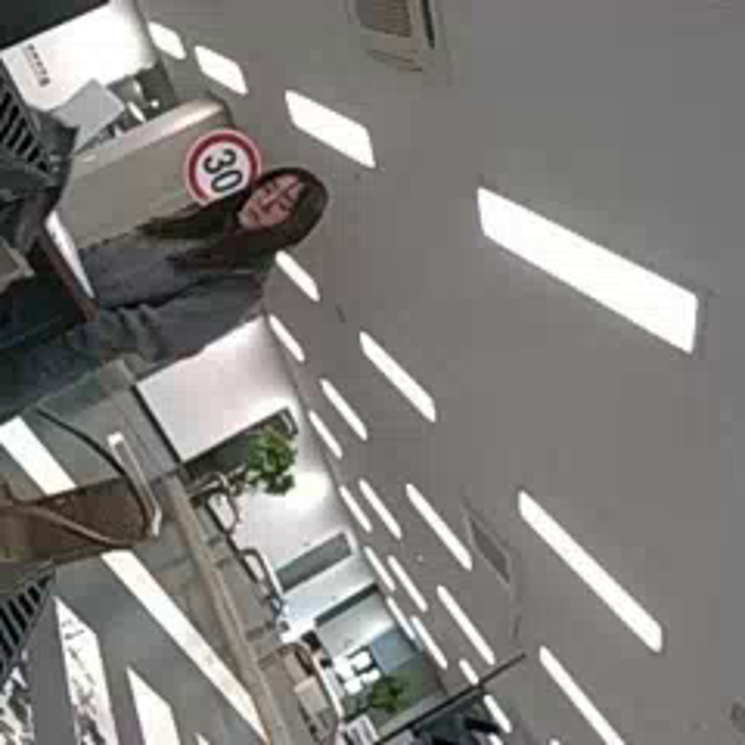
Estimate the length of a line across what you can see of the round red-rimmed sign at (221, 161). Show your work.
True size ≈ 43.5 cm
Opposite edges: (188, 176), (256, 147)
Size in pixels = √((256 − 188)² + (176 − 147)²) = 74 px
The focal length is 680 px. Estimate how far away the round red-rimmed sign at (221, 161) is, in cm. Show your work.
Depth = focal length × true size ÷ size in pixels = 680 × 43.5 ÷ 74 = 399.7 cm
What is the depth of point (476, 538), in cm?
553.0
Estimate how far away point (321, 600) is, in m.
6.925
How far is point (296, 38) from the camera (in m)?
4.363
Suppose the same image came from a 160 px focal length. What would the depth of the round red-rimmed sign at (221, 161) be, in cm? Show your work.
Depth = focal length × true size ÷ size in pixels = 160 × 43.5 ÷ 74 = 94.1 cm
